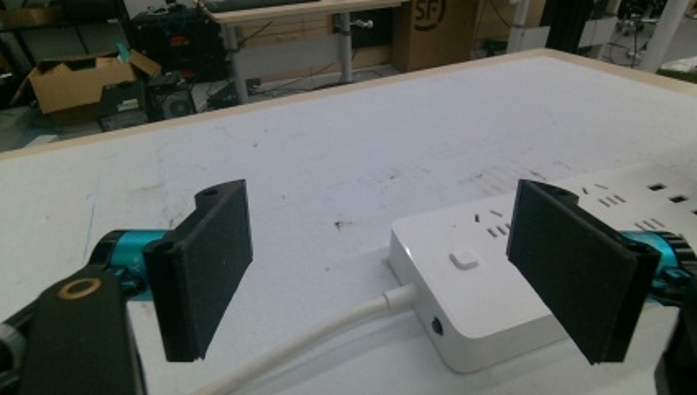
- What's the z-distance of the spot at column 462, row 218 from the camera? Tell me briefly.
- It's 0.7 ft away.
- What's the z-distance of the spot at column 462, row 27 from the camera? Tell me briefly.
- It's 8.4 ft away.
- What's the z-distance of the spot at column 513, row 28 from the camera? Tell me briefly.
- It's 6.8 ft away.
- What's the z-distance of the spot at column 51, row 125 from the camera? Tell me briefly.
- It's 6.7 ft away.
